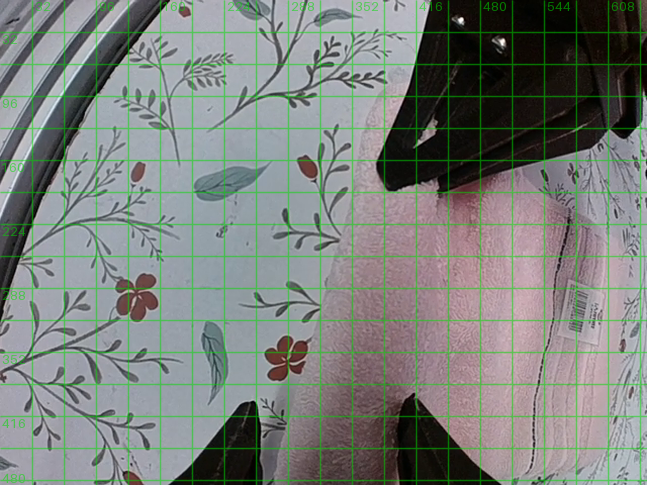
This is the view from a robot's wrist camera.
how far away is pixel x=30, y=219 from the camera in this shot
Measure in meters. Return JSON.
{"result_m": 0.107}
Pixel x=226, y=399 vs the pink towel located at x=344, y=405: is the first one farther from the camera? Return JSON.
{"result": true}
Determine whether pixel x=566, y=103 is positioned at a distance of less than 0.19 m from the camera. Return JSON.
{"result": true}
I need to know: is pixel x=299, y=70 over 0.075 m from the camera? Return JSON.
{"result": true}
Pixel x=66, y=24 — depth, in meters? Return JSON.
{"result_m": 0.118}
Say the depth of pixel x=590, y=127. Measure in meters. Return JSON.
{"result_m": 0.086}
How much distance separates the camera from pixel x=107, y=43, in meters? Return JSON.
{"result_m": 0.124}
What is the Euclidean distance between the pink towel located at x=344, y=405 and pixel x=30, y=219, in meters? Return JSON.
{"result_m": 0.141}
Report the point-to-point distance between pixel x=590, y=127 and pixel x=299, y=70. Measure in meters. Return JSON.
{"result_m": 0.124}
